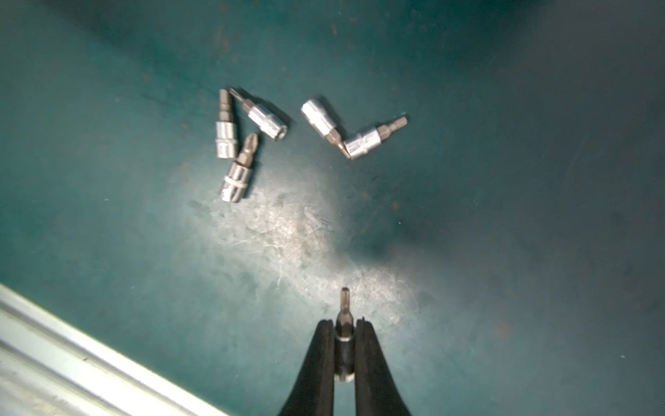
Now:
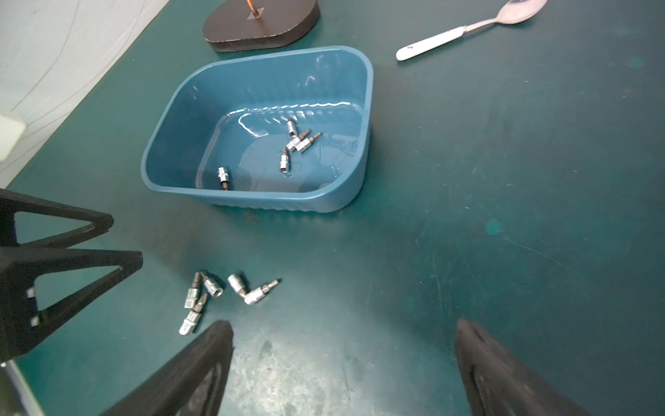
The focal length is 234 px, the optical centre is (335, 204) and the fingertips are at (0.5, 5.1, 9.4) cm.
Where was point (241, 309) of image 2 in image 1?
[330, 163]
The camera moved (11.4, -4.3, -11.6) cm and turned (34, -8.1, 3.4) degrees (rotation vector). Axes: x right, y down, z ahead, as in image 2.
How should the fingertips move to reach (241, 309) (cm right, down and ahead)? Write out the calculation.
In image 1: (330, 163)
Lens distortion: small
Corrected for the turn = (330, 163) rotated by (-34, 8.1, -3.4) degrees = (367, 308)
Parallax in x = 367 − 241 = 126 px
Pixels from centre = 367 − 335 = 32 px
Depth = (focal length × move right − pixels from centre × move ahead) / parallax = (234 × 11.4 − 32 × (-11.6)) / 126 = (2667.6 − (-371.2)) / 126 = 3038.8 / 126 = 24.1 cm
Right of the camera ≈ -9.8 cm
Down from the camera ≈ 10.1 cm
Offset = (right, down, depth) − fingertips = (-9.8, 10.1, 24.1) − (0.5, 5.1, 9.4) = (-10.3, 5.0, 14.7) cm
Between the fingers? no
